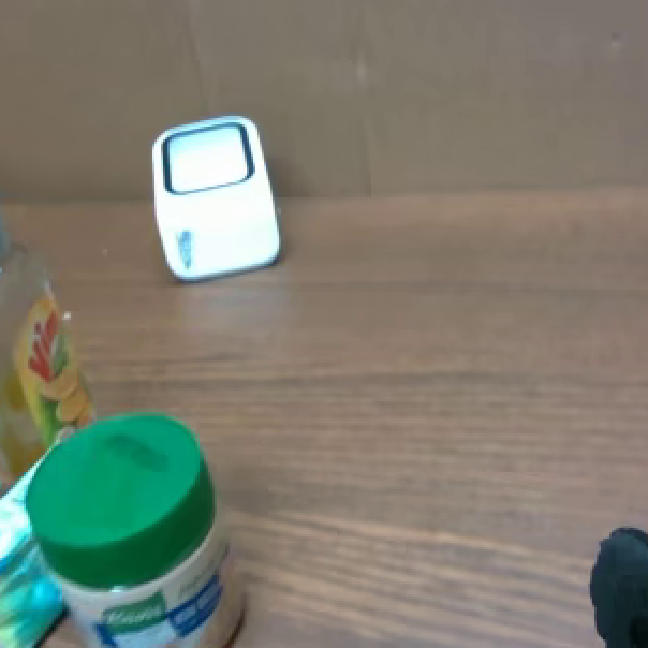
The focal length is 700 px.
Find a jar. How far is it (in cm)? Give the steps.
Position in the image: (131, 541)
Edges: (55, 577), (220, 522)
Span in the image = √((220 - 55)² + (577 - 522)²) = 174 px
Real span ≈ 6.0 cm
Depth = focal length × real span / span in the image = 700 × 6.0 / 174 = 24.1 cm
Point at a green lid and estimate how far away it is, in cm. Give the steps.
Position in the image: (119, 494)
Edges: (33, 531), (206, 473)
Span in the image = √((206 - 33)² + (531 - 473)²) = 182 px
Real span ≈ 6.1 cm
Depth = focal length × real span / span in the image = 700 × 6.1 / 182 = 23.5 cm
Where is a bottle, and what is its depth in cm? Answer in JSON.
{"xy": [3, 327], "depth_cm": 30.1}
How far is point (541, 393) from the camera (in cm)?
36.8
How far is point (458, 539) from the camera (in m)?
0.30
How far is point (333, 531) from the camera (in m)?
0.32
